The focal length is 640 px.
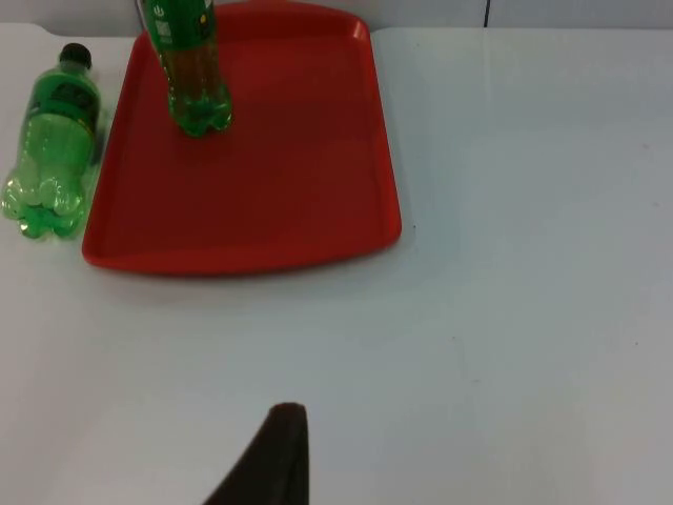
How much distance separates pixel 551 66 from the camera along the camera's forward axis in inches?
26.31

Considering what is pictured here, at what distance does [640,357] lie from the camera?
0.44 meters

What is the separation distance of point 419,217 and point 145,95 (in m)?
0.32

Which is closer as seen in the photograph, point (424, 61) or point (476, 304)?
point (476, 304)

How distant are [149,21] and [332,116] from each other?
7.29 inches

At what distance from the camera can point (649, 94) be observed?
2.072ft

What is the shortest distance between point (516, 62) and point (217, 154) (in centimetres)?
32.9

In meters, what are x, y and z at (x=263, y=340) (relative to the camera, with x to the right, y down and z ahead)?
(-0.052, 0.050, 0.461)

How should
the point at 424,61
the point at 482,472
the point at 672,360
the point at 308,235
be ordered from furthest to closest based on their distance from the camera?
the point at 424,61 > the point at 308,235 > the point at 672,360 > the point at 482,472

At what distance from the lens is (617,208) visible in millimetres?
532

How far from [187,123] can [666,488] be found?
0.48 metres

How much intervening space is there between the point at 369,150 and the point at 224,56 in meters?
0.23

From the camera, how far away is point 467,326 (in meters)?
0.46

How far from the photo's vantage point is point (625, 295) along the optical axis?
1.560 feet

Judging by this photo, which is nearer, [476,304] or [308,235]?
[476,304]

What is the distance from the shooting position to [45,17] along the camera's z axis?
2.490ft

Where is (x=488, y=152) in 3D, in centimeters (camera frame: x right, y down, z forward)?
(13.9, -10.8, 58.5)

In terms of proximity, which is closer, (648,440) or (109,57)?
(648,440)

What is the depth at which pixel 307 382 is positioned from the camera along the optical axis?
1.436 ft

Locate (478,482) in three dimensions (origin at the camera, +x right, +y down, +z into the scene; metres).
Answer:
(0.087, 0.128, 0.389)

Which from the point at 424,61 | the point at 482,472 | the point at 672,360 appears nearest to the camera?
the point at 482,472

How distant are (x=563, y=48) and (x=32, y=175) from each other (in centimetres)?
53.7

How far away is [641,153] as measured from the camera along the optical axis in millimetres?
576
